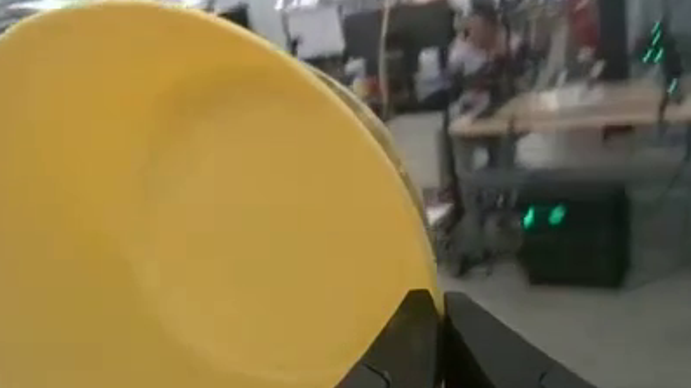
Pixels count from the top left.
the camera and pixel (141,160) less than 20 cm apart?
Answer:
Yes.
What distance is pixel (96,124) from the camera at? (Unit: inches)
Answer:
6 in.
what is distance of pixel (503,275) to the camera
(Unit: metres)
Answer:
3.11 m.
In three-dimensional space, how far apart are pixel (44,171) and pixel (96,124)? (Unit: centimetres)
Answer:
2 cm.
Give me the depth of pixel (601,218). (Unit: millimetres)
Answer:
2672 mm.
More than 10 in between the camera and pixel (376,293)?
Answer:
No.
